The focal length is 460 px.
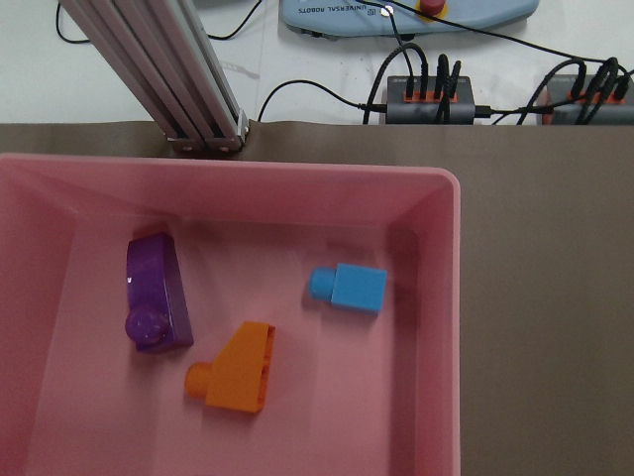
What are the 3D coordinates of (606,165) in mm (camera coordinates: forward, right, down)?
(389, 246, -61)

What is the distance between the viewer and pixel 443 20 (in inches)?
20.44

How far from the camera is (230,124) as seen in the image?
1.231 feet

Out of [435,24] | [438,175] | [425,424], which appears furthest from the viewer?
[435,24]

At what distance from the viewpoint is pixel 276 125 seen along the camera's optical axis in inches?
16.52

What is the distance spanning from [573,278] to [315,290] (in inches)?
8.12

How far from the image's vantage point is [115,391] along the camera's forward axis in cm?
36.7

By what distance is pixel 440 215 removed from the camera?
1.030 feet

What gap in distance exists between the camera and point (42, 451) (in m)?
0.358

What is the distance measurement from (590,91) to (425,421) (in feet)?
1.147

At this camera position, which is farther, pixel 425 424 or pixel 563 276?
pixel 563 276

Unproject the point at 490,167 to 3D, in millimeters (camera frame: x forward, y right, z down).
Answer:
(396, 149, -60)

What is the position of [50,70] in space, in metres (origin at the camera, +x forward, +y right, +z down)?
(0.595, -0.349, -0.216)

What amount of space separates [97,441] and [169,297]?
0.128 meters

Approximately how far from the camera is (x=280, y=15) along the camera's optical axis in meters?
0.587

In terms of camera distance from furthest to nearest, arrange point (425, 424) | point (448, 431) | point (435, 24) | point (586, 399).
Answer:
1. point (435, 24)
2. point (586, 399)
3. point (425, 424)
4. point (448, 431)

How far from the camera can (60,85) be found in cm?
58.7

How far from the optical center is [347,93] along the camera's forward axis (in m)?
0.549

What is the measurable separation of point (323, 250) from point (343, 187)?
79mm

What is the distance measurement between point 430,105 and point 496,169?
138 millimetres

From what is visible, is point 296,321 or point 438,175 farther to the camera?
point 296,321

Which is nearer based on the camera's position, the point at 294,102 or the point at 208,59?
the point at 208,59

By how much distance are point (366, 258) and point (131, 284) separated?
18.7 cm
